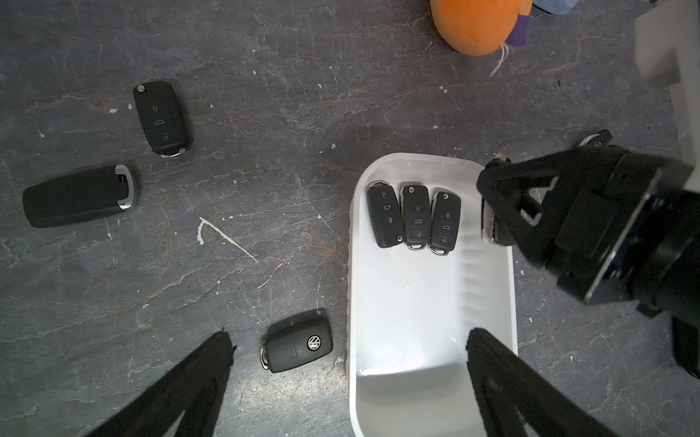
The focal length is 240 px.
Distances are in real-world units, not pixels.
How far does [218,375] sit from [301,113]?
24.6 centimetres

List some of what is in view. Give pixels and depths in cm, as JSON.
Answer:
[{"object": "round badge", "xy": [314, 343], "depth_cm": 23.6}]

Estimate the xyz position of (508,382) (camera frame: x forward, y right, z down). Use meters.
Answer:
(0.073, 0.048, 0.049)

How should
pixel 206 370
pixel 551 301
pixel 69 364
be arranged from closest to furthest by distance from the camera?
pixel 206 370 → pixel 69 364 → pixel 551 301

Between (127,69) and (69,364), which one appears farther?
(127,69)

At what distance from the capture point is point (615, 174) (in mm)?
106

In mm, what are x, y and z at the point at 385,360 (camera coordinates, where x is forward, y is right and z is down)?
(263, 39, 152)

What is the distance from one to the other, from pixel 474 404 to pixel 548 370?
6.07 inches

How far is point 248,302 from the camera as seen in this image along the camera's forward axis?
9.57 inches

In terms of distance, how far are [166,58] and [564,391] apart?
59.6 centimetres

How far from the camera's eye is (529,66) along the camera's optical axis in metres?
0.36

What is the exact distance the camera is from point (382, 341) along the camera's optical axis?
265 millimetres

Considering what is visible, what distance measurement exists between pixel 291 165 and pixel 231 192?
6.7cm

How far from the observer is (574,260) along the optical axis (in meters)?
0.12

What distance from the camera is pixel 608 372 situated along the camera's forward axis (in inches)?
13.16

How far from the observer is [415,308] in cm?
27.7

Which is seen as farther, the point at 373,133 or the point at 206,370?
the point at 373,133

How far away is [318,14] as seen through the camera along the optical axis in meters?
0.29
